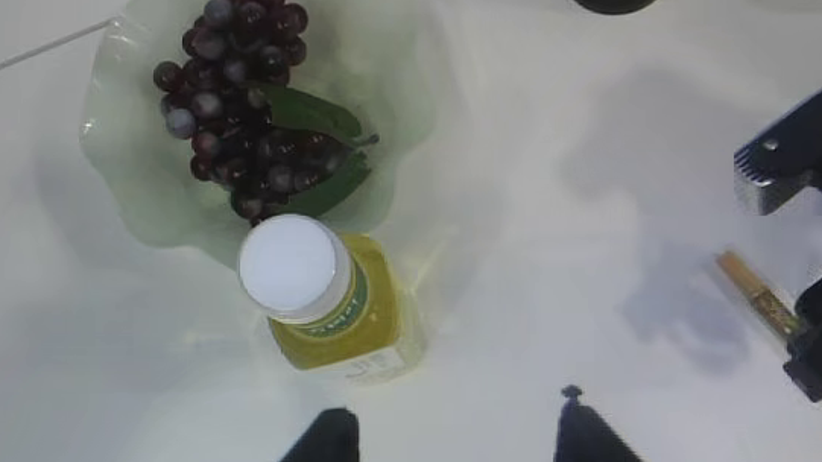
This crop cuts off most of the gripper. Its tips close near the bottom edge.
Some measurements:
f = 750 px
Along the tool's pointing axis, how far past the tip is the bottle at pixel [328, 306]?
Looks like 6.5 inches.
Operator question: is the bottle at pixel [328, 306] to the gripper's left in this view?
yes
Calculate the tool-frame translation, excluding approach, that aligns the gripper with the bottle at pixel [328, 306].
You'd move 1.9 inches to the left and 1.8 inches down.
